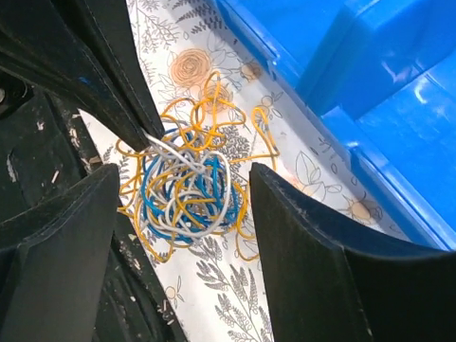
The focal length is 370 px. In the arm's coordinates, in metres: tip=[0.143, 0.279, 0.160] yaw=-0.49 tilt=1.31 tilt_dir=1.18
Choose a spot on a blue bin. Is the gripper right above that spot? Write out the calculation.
Blue bin: at (322, 10)
Going straight down, the gripper lands at: (253, 225)
Offset right in the picture: about 0.072 m
Offset up in the picture: about 0.171 m
Picture right, in the arm's axes = (cos(yaw), sin(yaw)) = (cos(-0.49), sin(-0.49)) = (0.882, -0.471)
Picture up, in the arm's axes = (-sin(yaw), cos(yaw)) = (0.471, 0.882)
Move = offset right * picture right + offset up * picture up = 0.072 * (0.882, -0.471) + 0.171 * (0.471, 0.882) = (0.144, 0.117) m
Target = tip + move = (0.143, 0.279) + (0.144, 0.117) = (0.287, 0.396) m
Length of the move = sqrt(0.144^2 + 0.117^2) = 0.186 m
Lined up (within 0.02 m)? 0.186 >= 0.02, so no
